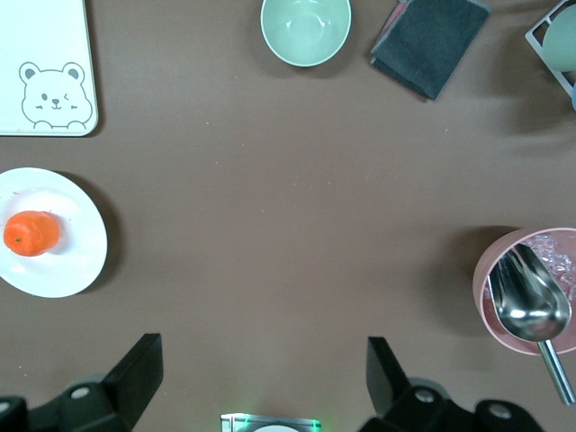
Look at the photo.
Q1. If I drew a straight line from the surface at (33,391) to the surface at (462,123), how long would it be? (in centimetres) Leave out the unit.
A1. 92.8

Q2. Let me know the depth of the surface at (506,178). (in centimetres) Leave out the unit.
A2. 54.5

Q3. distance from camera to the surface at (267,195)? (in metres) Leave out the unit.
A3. 0.572

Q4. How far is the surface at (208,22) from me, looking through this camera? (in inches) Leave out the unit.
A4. 20.3

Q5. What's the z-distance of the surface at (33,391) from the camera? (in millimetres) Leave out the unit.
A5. 687

